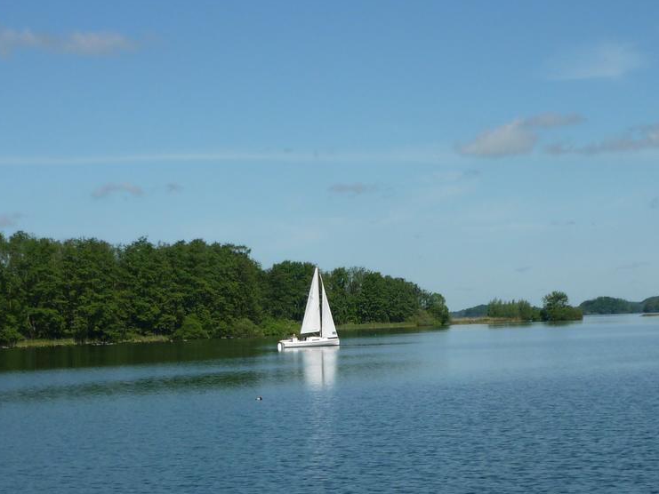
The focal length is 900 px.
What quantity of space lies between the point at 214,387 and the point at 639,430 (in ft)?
117

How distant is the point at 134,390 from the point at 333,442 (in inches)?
1232

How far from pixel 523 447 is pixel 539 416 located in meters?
9.82

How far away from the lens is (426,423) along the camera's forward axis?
42905 millimetres

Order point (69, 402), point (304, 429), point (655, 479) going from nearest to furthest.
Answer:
point (655, 479) < point (304, 429) < point (69, 402)

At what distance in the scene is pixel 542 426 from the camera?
40296mm

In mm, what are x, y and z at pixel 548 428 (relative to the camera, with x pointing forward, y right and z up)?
(39421, 9719, -8087)

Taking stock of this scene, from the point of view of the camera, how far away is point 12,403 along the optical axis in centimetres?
5865

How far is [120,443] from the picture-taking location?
39.9 m

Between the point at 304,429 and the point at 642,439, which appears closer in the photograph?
the point at 642,439

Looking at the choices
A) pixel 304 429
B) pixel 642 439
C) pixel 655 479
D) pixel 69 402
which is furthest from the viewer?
pixel 69 402

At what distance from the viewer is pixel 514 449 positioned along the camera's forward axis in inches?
1349

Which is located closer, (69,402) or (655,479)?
(655,479)

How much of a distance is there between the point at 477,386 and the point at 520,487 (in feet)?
117

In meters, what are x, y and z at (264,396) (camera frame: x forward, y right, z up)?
(59.82, -4.32, -10.00)

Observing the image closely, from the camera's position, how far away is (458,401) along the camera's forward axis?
2072 inches

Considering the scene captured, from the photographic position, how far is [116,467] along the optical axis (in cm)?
3383

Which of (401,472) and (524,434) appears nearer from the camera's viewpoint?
(401,472)

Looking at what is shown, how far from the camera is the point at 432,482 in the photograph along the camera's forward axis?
28.6 m

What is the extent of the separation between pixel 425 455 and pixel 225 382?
38.8 m

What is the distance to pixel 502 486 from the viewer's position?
89.8 feet

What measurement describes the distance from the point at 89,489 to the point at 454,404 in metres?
25.8

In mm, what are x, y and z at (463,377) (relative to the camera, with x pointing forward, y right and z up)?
(70936, 10678, -10375)
